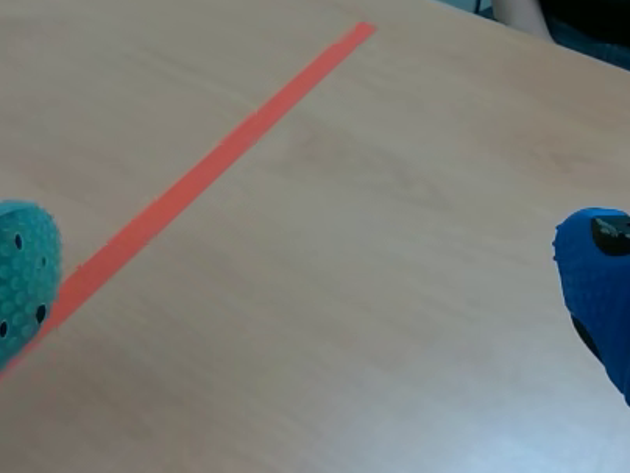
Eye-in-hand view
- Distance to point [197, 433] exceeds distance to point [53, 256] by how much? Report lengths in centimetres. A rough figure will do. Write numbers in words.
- Twenty centimetres.
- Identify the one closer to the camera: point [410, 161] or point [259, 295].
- Point [259, 295].
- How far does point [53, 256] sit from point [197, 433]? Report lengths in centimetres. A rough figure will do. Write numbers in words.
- Twenty-three centimetres.
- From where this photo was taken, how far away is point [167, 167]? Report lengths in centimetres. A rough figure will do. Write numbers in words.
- Forty-four centimetres.
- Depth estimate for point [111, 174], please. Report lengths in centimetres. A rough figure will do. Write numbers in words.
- Forty-three centimetres.
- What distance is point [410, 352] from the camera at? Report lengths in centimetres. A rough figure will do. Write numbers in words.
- Thirty-five centimetres.
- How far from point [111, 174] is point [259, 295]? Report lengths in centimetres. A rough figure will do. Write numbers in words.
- Fifteen centimetres.
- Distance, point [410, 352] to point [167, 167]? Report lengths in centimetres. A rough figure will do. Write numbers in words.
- Twenty-one centimetres.
